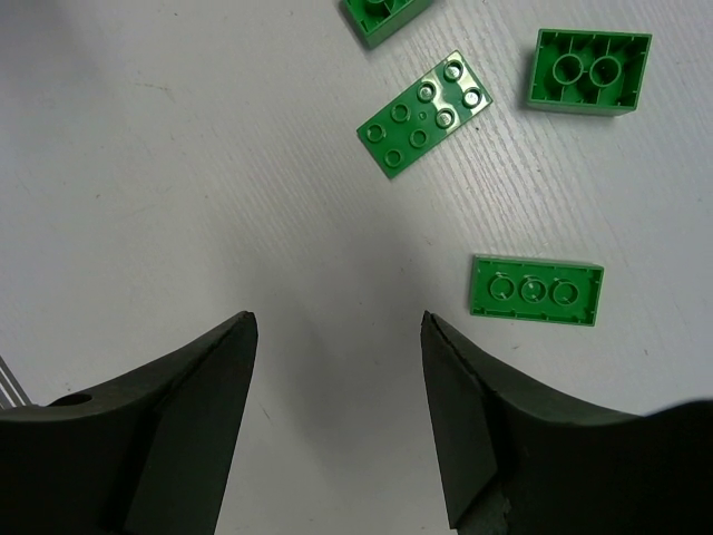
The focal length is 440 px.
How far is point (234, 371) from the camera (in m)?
0.124
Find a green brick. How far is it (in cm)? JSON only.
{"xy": [449, 95], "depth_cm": 21.7}
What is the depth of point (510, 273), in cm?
23.2
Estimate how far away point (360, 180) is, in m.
0.241
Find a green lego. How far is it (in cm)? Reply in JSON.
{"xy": [585, 71], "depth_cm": 19.7}
